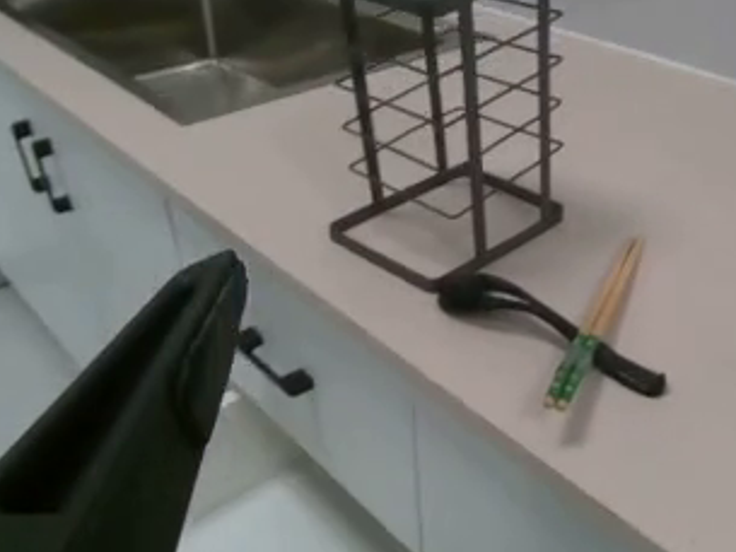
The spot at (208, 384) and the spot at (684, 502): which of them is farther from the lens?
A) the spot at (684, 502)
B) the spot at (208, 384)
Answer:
A
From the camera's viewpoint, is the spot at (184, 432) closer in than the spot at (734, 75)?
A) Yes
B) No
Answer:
A
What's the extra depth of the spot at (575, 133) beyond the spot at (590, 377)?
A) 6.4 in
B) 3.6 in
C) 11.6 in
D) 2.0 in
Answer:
C
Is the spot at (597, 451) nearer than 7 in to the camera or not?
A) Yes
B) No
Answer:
B
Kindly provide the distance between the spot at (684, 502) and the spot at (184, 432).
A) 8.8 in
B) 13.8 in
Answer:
B
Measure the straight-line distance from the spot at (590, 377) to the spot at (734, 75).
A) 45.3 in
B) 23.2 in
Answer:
B
